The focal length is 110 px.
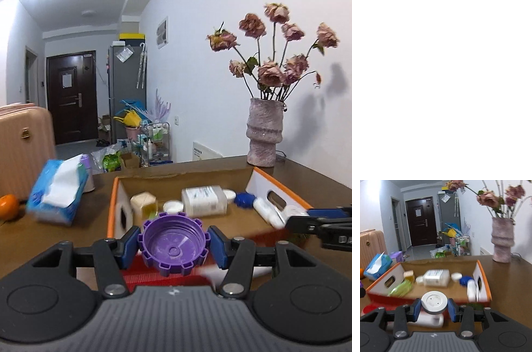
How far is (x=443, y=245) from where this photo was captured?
328.6 centimetres

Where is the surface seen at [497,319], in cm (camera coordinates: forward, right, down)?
(7.5, 4.2, 4.1)

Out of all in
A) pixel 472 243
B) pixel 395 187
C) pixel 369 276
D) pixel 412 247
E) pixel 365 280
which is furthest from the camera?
pixel 412 247

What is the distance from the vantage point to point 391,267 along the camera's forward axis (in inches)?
21.31

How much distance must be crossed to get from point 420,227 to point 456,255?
117.08 inches

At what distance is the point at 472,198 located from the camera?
1.518 m

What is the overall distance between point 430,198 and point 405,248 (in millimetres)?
2396

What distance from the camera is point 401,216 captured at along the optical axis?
3.794m

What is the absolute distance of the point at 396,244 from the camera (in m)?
3.323

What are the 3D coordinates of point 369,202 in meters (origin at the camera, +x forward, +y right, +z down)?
(2.058, -1.929, -1.725)

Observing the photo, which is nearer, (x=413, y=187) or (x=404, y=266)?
(x=404, y=266)

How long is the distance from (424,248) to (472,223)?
9.073 feet

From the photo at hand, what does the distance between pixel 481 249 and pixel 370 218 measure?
2718mm

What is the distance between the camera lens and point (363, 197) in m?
1.960

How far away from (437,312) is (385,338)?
3.38 inches

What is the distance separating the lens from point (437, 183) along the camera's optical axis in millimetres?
3648

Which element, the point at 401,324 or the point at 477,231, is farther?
the point at 477,231

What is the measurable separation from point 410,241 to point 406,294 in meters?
4.790

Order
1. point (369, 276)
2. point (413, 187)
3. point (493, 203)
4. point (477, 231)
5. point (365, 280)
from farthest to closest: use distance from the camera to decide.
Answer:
point (413, 187) > point (477, 231) > point (365, 280) > point (369, 276) > point (493, 203)

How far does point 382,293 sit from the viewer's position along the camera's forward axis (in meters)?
0.313

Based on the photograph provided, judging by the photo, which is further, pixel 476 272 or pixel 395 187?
pixel 395 187

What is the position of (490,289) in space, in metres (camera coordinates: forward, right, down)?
(0.356, 0.154, 0.076)

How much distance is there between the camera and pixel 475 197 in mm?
1402
